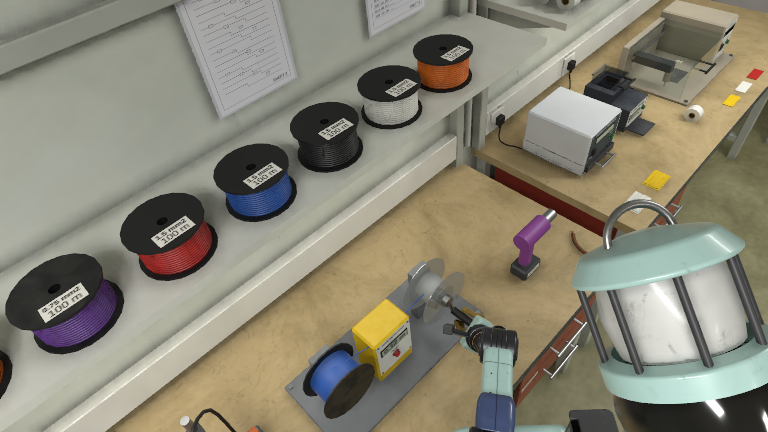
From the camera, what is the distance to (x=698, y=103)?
82.55 inches

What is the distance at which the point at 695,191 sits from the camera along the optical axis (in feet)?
9.500

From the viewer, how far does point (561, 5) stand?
4.843 ft

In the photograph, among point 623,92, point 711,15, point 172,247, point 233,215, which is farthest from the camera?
point 711,15

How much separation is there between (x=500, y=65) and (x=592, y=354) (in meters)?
1.553

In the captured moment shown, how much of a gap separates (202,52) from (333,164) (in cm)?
35.0

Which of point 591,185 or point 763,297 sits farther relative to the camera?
point 763,297

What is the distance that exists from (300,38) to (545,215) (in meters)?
0.860

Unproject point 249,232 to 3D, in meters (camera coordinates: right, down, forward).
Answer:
(-0.263, 0.032, 0.967)

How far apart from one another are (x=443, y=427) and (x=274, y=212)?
2.375 feet

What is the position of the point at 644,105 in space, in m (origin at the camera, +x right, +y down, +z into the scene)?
(1.052, -0.446, 1.998)

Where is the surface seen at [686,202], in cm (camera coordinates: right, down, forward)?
(173.8, -7.8, 284.4)

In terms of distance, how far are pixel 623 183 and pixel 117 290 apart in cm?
166.2

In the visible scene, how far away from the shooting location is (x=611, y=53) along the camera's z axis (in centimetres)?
242.8

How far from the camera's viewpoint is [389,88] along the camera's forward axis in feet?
3.701

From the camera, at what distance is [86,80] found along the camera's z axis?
2.959 ft

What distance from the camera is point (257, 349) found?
4.857 ft

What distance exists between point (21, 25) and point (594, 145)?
5.457ft

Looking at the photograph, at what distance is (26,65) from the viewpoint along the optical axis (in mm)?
826

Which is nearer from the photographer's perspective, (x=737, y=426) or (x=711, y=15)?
(x=737, y=426)

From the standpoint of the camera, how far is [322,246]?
1.577 metres

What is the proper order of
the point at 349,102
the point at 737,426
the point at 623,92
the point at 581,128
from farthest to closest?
the point at 623,92 → the point at 581,128 → the point at 349,102 → the point at 737,426
